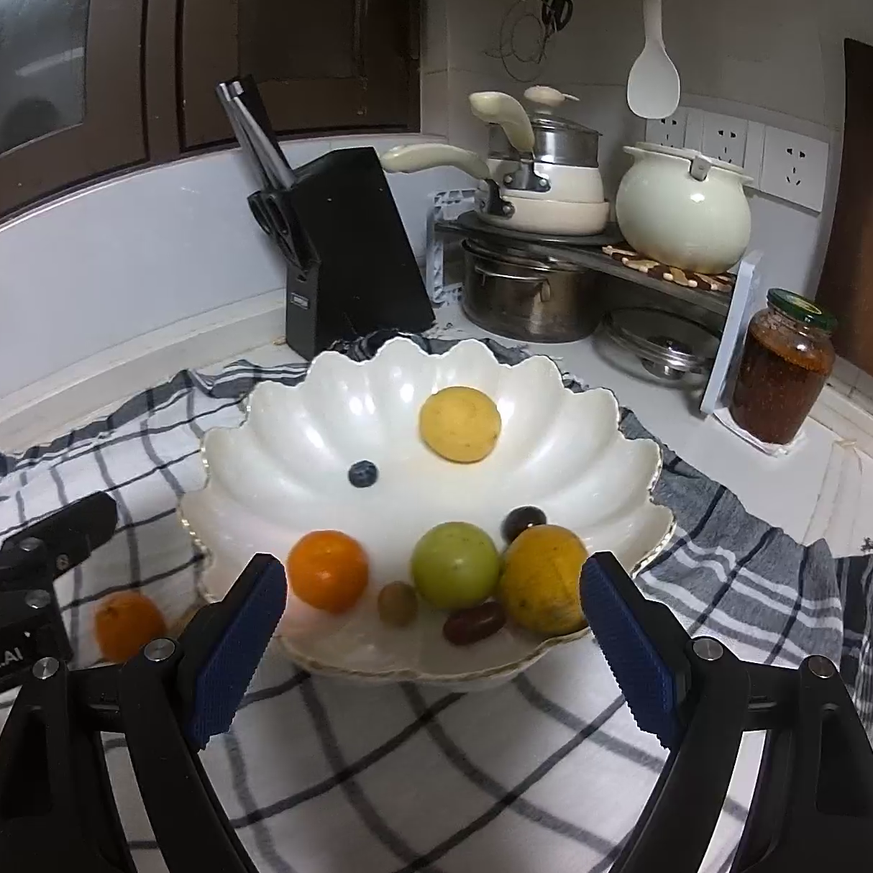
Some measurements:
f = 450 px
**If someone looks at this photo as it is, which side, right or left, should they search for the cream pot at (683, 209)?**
Right

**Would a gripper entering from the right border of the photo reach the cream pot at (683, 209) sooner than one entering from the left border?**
Yes

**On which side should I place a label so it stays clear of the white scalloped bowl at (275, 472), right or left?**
Right

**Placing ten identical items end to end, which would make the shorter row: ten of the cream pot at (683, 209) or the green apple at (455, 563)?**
The green apple

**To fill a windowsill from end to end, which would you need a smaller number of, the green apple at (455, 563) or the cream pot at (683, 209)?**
The cream pot

